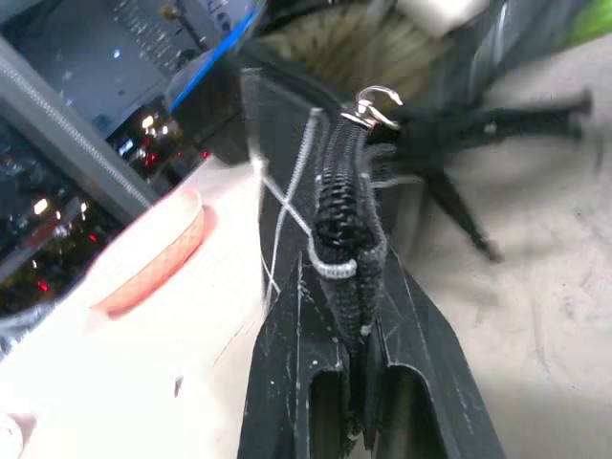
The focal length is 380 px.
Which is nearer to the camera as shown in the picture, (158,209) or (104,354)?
(104,354)

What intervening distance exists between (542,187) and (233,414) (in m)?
0.173

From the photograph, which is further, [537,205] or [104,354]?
[104,354]

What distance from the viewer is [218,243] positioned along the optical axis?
0.350 m

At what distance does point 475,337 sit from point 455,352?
0.082 meters

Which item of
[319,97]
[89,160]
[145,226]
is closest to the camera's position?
[319,97]

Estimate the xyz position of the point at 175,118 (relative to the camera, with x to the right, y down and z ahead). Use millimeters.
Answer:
(-163, -145, 472)

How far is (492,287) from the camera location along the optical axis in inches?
5.66

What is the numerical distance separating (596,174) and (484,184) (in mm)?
47

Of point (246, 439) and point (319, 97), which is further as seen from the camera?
point (319, 97)

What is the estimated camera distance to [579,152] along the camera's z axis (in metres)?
0.168

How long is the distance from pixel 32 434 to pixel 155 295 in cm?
13.0

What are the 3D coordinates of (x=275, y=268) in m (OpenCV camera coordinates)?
(-0.011, 0.012, 0.133)

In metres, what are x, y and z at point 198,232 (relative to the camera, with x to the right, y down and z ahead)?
(-0.101, -0.001, 0.356)

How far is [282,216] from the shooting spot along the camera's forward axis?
0.123 m

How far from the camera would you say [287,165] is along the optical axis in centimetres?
11.5

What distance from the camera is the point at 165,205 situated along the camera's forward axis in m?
0.436

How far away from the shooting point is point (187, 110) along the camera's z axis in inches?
17.46

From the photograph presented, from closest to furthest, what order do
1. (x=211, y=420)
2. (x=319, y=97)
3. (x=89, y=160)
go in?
(x=319, y=97), (x=211, y=420), (x=89, y=160)

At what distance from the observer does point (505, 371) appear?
0.119m

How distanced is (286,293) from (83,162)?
2.642 ft

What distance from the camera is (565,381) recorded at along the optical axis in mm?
107

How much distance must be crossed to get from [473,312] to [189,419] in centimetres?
14.6
